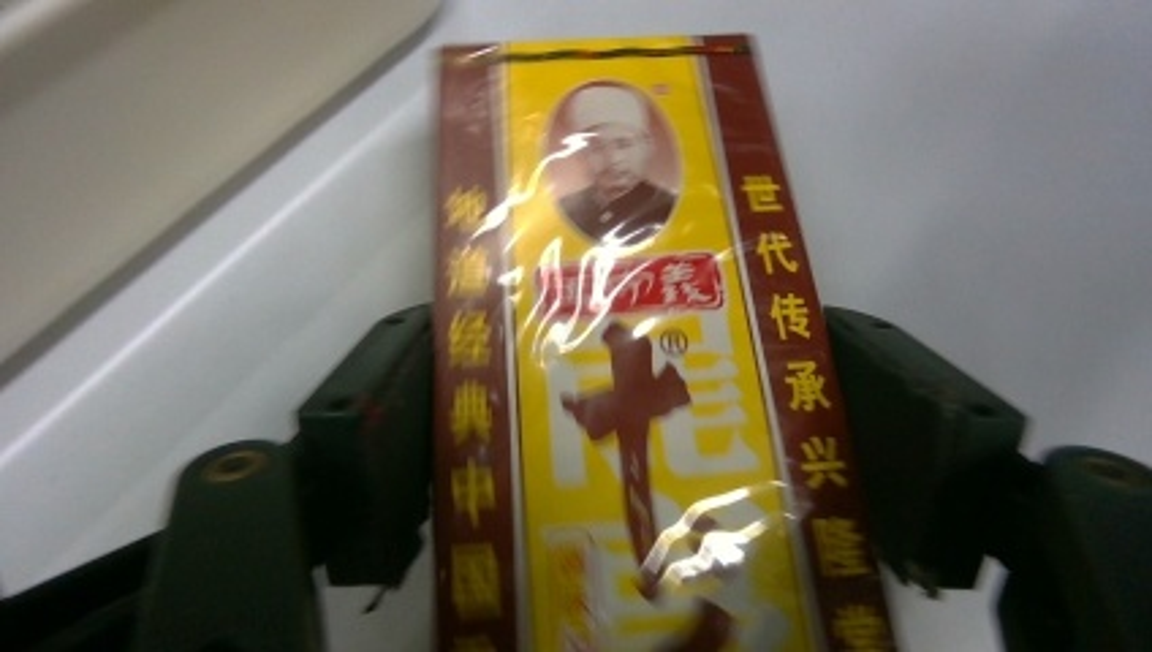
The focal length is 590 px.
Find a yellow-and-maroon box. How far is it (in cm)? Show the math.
Pixel: (650, 512)
Edges: (439, 351), (825, 342)
Span in the image = sqrt((825 - 439)**2 + (351 - 342)**2) = 386 px
Real span ~ 5.1 cm
Distance = focal length * real span / span in the image = 590 * 5.1 / 386 = 7.8 cm
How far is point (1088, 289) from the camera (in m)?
0.117
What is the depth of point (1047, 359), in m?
0.111
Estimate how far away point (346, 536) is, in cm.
6.7
